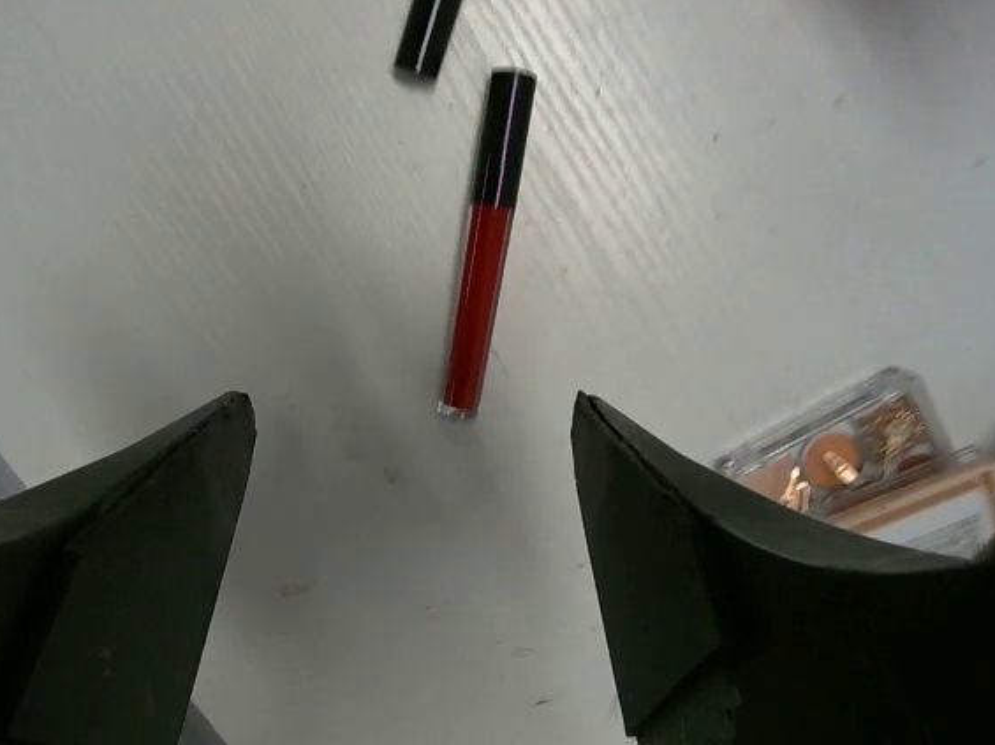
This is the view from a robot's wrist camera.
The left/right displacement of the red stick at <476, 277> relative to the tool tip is 16mm to the right.
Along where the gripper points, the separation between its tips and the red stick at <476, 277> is 61mm.
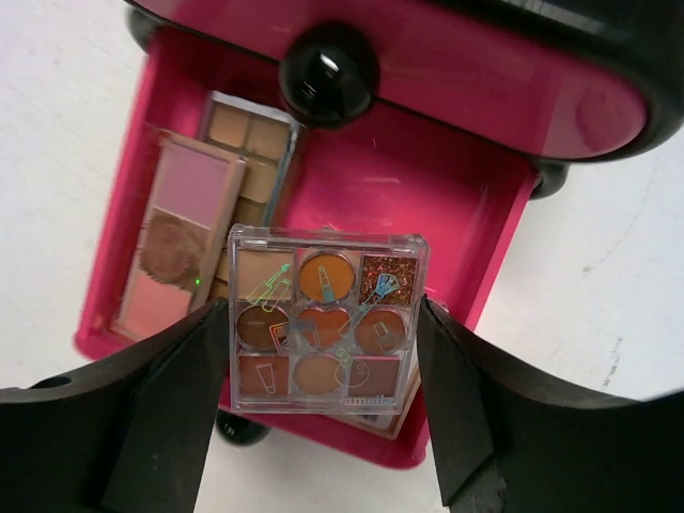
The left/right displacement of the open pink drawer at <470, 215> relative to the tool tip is 68mm to the right.
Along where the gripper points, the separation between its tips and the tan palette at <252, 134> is 85mm.
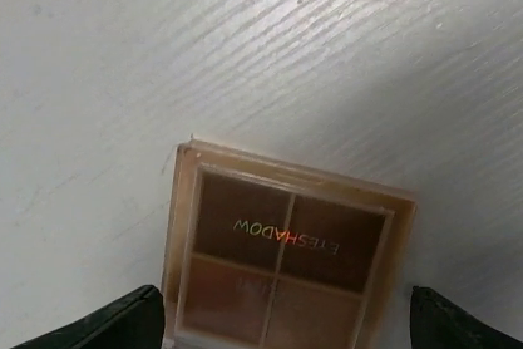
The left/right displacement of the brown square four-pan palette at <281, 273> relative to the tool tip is 1mm to the left.
